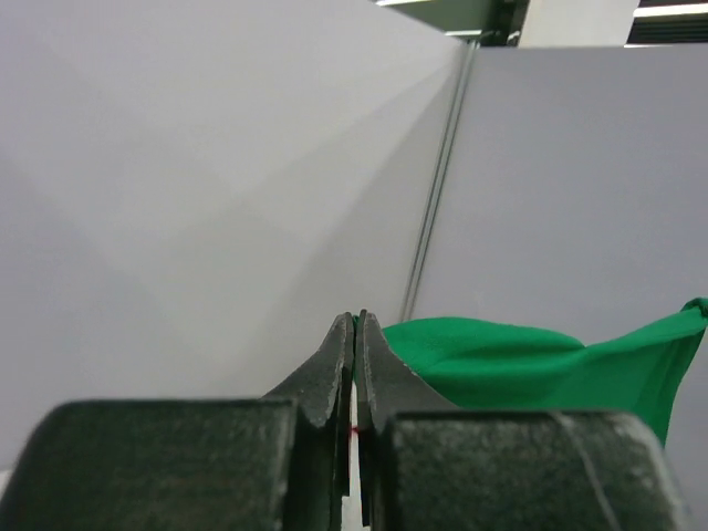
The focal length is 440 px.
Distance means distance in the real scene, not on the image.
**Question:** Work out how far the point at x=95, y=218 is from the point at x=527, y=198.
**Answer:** My estimate is 90.0 cm.

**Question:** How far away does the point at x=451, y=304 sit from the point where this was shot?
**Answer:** 120.0 cm or so.

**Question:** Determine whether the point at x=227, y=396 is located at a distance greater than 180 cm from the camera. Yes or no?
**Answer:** no

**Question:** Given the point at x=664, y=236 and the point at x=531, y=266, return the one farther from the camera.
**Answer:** The point at x=531, y=266 is further.

